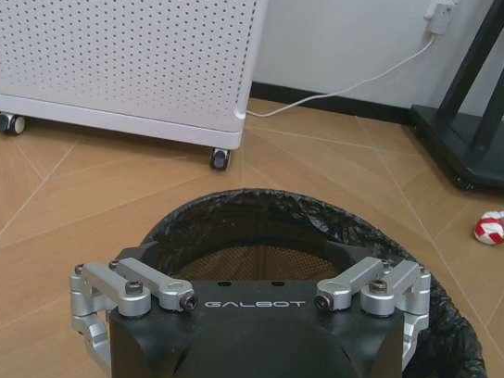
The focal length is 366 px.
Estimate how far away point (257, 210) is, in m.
0.342
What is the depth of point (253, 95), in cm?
123.7
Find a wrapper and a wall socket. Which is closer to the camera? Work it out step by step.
Wrapper: pixel (490, 228), depth ≈ 74.6 cm
Wall socket: pixel (445, 0), depth ≈ 104.9 cm
Depths: 74.6 < 104.9
Answer: wrapper
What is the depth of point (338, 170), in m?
0.922
